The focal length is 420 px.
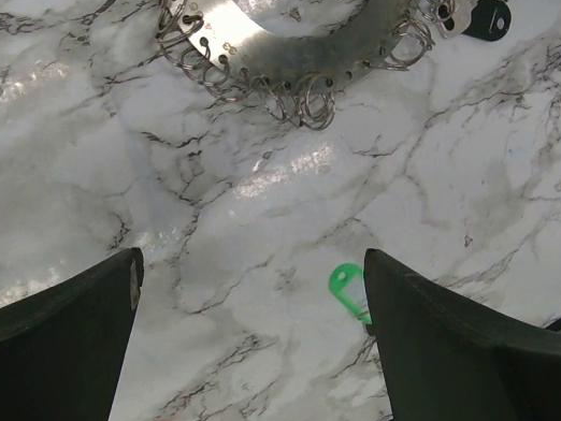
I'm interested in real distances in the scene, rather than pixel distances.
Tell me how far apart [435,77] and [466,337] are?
0.662 feet

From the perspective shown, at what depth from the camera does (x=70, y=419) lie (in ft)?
0.31

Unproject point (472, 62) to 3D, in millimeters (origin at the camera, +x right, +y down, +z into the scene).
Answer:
(113, -87, 248)

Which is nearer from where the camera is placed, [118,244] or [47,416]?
[47,416]

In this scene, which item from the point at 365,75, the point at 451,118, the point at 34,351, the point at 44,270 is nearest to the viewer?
the point at 34,351

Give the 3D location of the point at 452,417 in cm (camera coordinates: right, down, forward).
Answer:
(3.2, 3.9, 8.0)

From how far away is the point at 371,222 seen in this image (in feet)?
0.83

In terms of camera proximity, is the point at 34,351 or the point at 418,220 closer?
the point at 34,351

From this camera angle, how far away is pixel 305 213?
23.5 centimetres

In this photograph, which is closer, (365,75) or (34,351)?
(34,351)

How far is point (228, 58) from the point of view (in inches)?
7.77

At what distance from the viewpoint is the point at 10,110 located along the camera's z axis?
172mm

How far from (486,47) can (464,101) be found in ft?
0.11

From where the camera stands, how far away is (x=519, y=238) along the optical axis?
0.30 meters

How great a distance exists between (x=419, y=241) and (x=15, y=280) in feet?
0.74

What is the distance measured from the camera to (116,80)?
0.602 ft

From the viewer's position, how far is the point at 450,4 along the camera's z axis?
0.23 meters

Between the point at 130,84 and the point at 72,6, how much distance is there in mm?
37

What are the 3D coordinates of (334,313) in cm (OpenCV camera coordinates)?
(3.3, 6.3, 26.0)

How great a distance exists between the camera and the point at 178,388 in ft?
0.77

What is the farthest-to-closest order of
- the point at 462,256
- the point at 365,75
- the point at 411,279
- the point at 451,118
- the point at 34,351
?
1. the point at 462,256
2. the point at 451,118
3. the point at 365,75
4. the point at 411,279
5. the point at 34,351

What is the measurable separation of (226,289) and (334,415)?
4.99 inches

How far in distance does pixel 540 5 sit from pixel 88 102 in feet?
0.86
